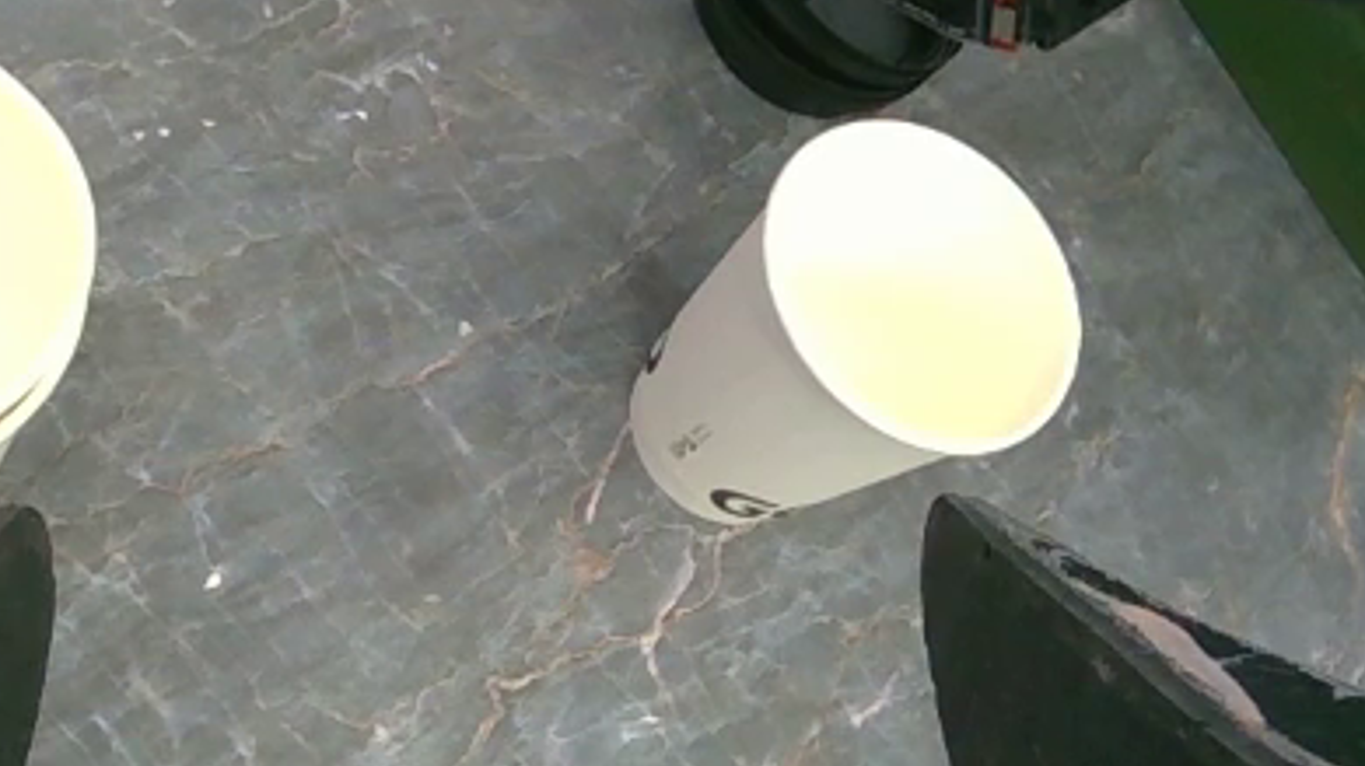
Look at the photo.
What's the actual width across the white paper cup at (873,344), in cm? A gripper closing on the white paper cup at (873,344) needs an opening of about 11.2 cm.
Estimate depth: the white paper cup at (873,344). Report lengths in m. From the viewpoint of this photo, the white paper cup at (873,344) is 0.369 m away.
